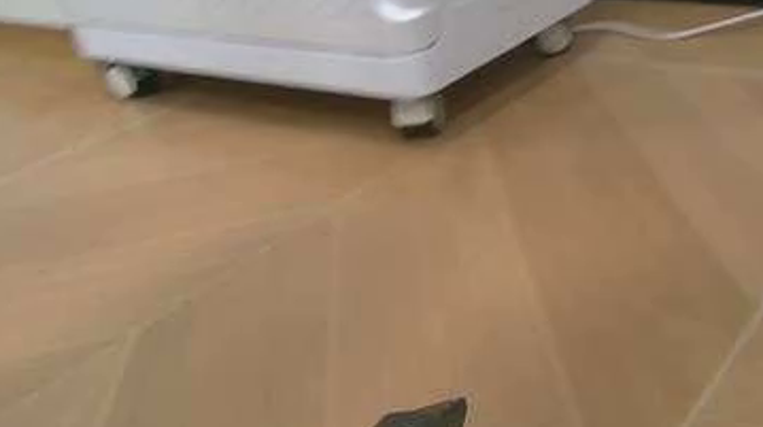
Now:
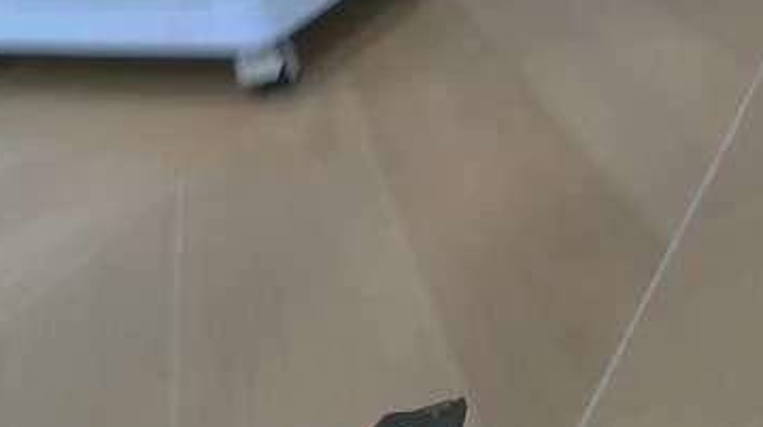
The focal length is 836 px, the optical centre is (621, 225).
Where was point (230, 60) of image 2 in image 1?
[388, 104]
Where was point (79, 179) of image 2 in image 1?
[250, 190]
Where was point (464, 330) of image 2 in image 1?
[574, 355]
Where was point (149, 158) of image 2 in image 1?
[310, 179]
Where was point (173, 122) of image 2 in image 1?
[330, 151]
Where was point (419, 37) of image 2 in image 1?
[548, 105]
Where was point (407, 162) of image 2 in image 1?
[531, 211]
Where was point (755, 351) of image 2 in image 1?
out of view
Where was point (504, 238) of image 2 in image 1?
[613, 285]
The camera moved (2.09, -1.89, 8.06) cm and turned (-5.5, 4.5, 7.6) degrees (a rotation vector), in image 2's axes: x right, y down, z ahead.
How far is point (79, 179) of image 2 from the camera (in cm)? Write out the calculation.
Match in image 1: (250, 190)
Lens distortion: small
With the camera's turn undone = (250, 190) rotated by (5.5, -4.5, -7.6) degrees = (159, 163)
Parallax in x = 159 - 79 = 80 px
Pixels from centre = 159 - 621 = -462 px
Depth = (focal length · move right - pixels from centre · move ahead) / parallax = (836 · 2.09 - (-462) · 8.06) / 80 = (1747.24 - (-3723.72)) / 80 = 5470.96 / 80 = 68.4 cm
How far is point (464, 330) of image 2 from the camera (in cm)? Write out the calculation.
Match in image 1: (574, 355)
Lens distortion: small
With the camera's turn undone = (574, 355) rotated by (5.5, -4.5, -7.6) degrees = (521, 284)
Parallax in x = 521 - 464 = 57 px
Pixels from centre = 521 - 621 = -100 px
Depth = (focal length · move right - pixels from centre · move ahead) / parallax = (836 · 2.09 - (-100) · 8.06) / 57 = (1747.24 - (-806)) / 57 = 2553.24 / 57 = 44.8 cm
